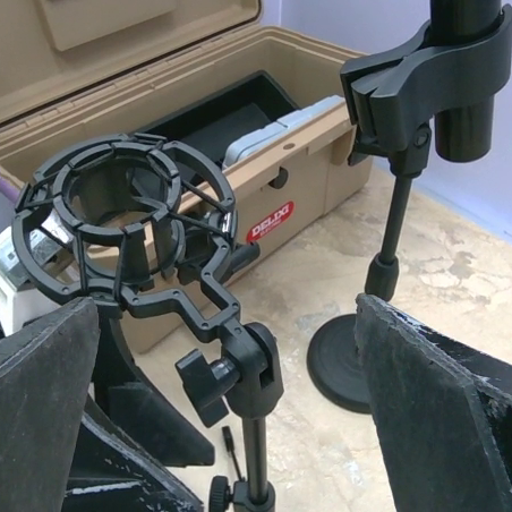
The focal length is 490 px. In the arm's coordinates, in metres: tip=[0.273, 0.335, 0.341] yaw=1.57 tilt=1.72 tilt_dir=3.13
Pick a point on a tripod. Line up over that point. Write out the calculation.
Tripod: pixel (110, 186)
Spot straight below the gripper: (226, 384)
Error right in the image ≈ -0.053 m
Error up in the image ≈ 0.097 m
Image right, in the arm's axes = (cos(yaw), sin(yaw)) = (cos(1.57), sin(1.57)) = (0.001, 1.000)
Image up, in the arm's axes = (-sin(yaw), cos(yaw)) = (-1.000, 0.001)
Move = error right * image right + error up * image up = -0.053 * (0.001, 1.000) + 0.097 * (-1.000, 0.001) = (-0.097, -0.053) m
Target = tip + move = (0.273, 0.335) + (-0.097, -0.053) = (0.176, 0.282) m
Distance to move = sqrt((-0.097)^2 + (-0.053)^2) = 0.111 m
Lined up to begin with (within 0.02 m)? 0.111 >= 0.02, so no
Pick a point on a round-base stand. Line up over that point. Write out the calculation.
Round-base stand: pixel (333, 364)
Spot straight below the gripper: (226, 384)
Error right in the image ≈ 0.091 m
Error up in the image ≈ 0.209 m
Image right, in the arm's axes = (cos(yaw), sin(yaw)) = (cos(1.57), sin(1.57)) = (0.001, 1.000)
Image up, in the arm's axes = (-sin(yaw), cos(yaw)) = (-1.000, 0.001)
Move = error right * image right + error up * image up = 0.091 * (0.001, 1.000) + 0.209 * (-1.000, 0.001) = (-0.209, 0.091) m
Target = tip + move = (0.273, 0.335) + (-0.209, 0.091) = (0.064, 0.426) m
Distance to move = sqrt((-0.209)^2 + 0.091^2) = 0.228 m
Lined up to begin with (within 0.02 m)? 0.228 >= 0.02, so no
